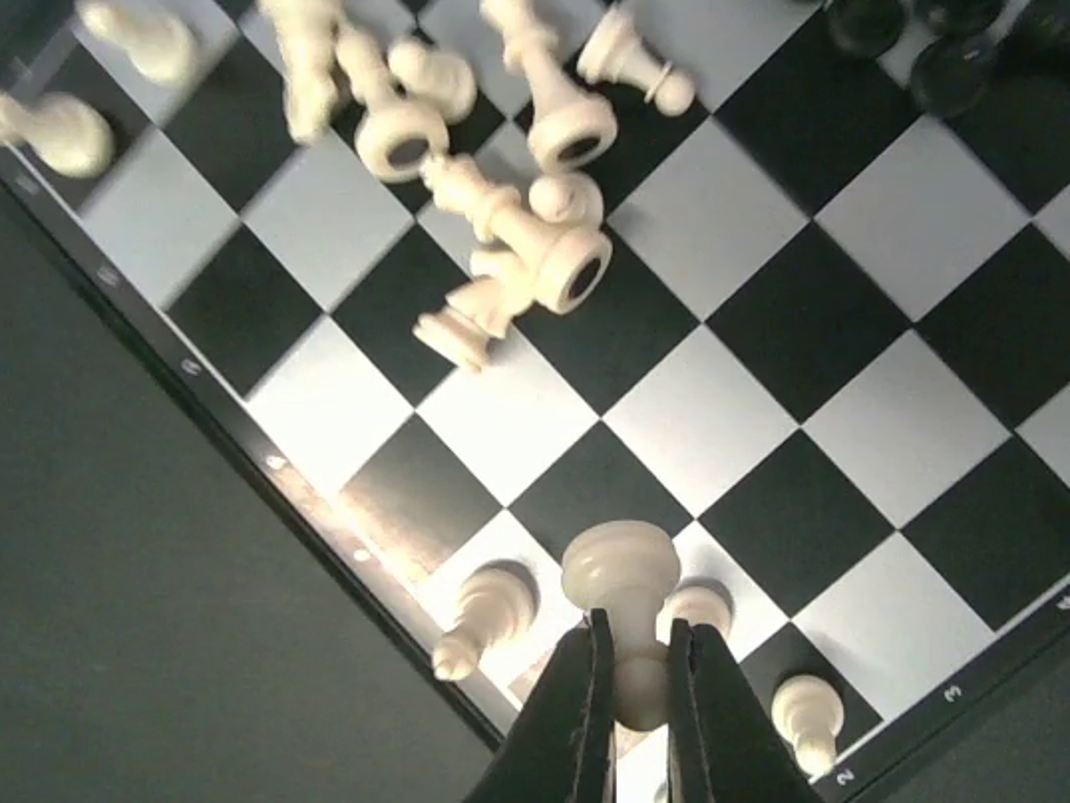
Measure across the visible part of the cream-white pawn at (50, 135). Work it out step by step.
True size ≈ 1.6 cm
Edges: (49, 166), (53, 96)
Size in pixels = √((53 - 49)² + (166 - 96)²) = 70 px
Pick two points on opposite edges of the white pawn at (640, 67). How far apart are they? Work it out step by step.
True size ≈ 2.5 cm
Edges: (591, 35), (692, 102)
Size in pixels = √((692 - 591)² + (102 - 35)²) = 121 px
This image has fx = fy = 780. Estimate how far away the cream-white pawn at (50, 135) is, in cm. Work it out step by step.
Depth = focal length × true size / size in pixels = 780 × 1.6 / 70 = 17.8 cm
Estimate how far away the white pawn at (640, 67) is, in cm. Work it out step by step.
Depth = focal length × true size / size in pixels = 780 × 2.5 / 121 = 16.1 cm
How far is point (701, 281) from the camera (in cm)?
17.1
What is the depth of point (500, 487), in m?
0.183
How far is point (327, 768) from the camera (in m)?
0.214
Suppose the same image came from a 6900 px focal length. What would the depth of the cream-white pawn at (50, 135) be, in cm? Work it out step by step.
Depth = focal length × true size / size in pixels = 6900 × 1.6 / 70 = 157.7 cm
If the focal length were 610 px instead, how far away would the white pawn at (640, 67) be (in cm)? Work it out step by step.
Depth = focal length × true size / size in pixels = 610 × 2.5 / 121 = 12.6 cm
